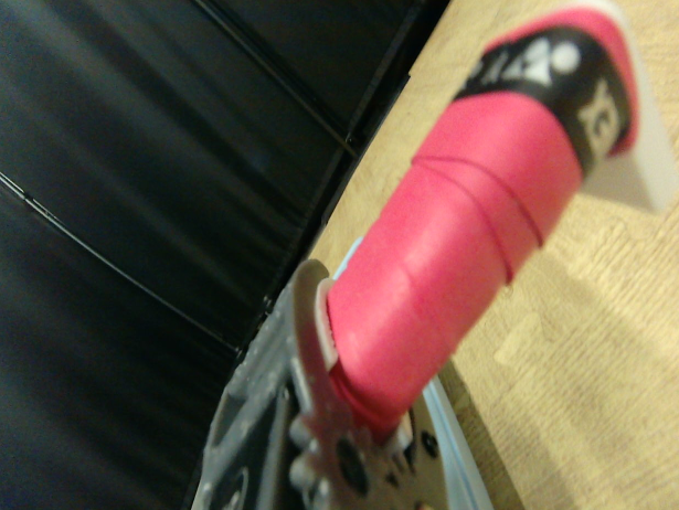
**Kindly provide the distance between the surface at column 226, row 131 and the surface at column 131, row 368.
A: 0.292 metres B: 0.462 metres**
B

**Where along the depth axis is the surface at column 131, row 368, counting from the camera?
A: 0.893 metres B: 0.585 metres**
B

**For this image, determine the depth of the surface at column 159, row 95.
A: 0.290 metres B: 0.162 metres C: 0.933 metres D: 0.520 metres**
D

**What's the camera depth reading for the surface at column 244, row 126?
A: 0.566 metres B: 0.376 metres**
A

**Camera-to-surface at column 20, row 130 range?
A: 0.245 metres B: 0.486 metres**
B

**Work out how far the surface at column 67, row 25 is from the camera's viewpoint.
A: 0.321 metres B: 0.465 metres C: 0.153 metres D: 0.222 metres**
B

